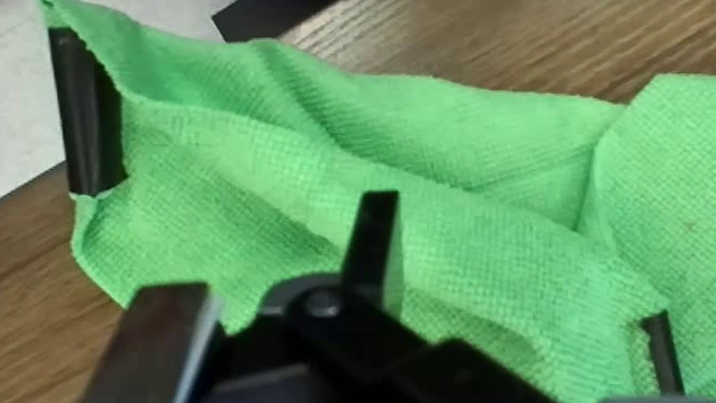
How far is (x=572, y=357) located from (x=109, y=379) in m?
0.145

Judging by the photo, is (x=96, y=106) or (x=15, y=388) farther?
(x=15, y=388)

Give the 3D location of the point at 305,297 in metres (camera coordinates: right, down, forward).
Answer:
(-0.007, 0.013, 0.117)

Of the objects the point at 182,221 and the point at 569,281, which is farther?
the point at 182,221

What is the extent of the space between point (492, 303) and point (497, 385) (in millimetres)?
125

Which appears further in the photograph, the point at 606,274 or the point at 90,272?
the point at 90,272

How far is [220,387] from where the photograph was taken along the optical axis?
0.353ft

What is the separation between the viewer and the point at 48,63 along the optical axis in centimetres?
100.1

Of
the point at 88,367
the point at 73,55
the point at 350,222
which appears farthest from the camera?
the point at 88,367

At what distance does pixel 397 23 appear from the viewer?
25.0cm

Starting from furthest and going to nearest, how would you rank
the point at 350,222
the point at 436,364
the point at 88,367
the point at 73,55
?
1. the point at 88,367
2. the point at 73,55
3. the point at 350,222
4. the point at 436,364

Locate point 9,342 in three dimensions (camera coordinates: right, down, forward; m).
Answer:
(-0.103, 0.041, 0.273)

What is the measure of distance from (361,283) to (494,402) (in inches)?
1.51

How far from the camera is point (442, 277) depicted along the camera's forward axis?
0.697ft

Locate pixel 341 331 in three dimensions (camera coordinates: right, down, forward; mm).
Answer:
(-2, 16, 108)

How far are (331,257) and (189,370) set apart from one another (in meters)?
0.148

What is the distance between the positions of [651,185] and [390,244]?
13.6cm

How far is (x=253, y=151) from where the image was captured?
0.214m

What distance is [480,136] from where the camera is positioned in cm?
23.9

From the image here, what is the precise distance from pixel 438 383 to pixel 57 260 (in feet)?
0.670

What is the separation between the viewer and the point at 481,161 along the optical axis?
0.787ft

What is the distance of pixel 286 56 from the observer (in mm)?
243

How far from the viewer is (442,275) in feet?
0.697
